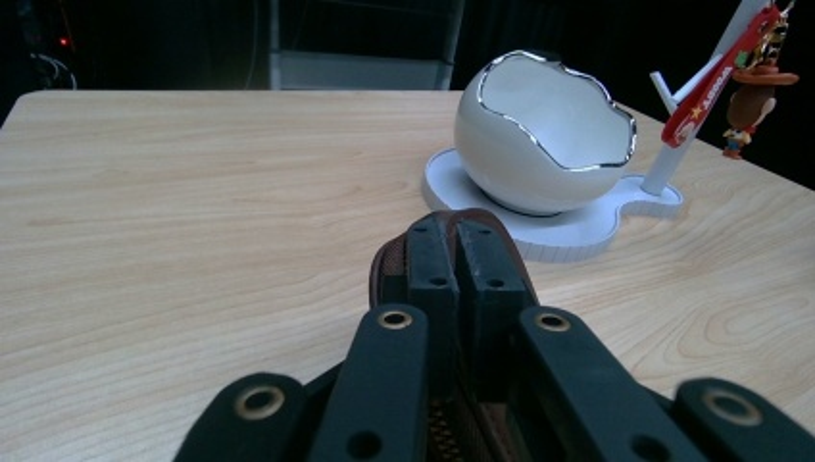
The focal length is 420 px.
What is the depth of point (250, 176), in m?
0.336
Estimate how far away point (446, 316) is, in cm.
8.1
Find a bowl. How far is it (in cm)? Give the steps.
Position in the image: (531, 145)
Opposite edges: (460, 104), (621, 173)
Apparent size = √((621 − 460)² + (173 − 104)²) = 175 px
Actual size ≈ 12.2 cm
Depth = focal length × actual size / apparent size = 420 × 12.2 / 175 = 29.3 cm
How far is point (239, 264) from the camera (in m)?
0.253
